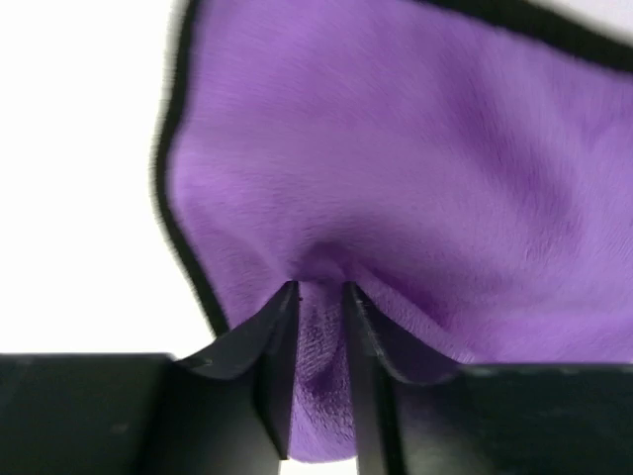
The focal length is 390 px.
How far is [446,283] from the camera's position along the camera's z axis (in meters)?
0.16

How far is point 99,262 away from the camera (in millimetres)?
189

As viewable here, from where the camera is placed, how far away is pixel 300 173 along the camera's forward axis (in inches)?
5.67

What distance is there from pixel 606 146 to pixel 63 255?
0.795 feet

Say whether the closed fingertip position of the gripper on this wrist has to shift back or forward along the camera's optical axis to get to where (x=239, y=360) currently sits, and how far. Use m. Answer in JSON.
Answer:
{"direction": "back", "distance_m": 0.074}

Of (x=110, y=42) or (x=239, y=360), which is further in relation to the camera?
(x=110, y=42)

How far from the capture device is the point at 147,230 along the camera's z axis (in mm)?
178

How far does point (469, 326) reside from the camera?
0.17m

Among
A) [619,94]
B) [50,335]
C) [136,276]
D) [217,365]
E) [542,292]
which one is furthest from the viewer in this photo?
[50,335]

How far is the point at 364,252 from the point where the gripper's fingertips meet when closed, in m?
0.02

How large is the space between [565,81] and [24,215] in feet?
0.78

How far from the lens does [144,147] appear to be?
0.16 m

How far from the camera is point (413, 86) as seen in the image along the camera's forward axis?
0.14 metres

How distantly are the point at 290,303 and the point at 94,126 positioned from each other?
0.11 m

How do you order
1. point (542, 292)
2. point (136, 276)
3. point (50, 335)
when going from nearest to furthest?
point (542, 292) < point (136, 276) < point (50, 335)

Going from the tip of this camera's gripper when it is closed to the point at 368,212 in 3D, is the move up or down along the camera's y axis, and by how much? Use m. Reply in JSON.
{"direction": "up", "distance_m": 0.030}

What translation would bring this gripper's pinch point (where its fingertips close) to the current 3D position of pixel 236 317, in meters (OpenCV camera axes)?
(-0.035, 0.012, 0.012)

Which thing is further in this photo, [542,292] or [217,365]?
[542,292]

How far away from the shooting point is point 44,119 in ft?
0.52

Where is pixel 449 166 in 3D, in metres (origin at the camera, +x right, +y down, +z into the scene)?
(0.047, -0.029, 0.146)

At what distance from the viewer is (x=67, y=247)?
187mm

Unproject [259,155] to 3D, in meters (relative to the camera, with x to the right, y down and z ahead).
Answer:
(-0.024, -0.032, 0.143)

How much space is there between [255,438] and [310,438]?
8.4 centimetres

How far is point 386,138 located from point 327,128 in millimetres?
22

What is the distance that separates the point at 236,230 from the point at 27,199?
10.7cm

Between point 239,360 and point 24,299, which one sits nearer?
point 239,360

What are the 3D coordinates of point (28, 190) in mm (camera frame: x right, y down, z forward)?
(-135, -24, 175)
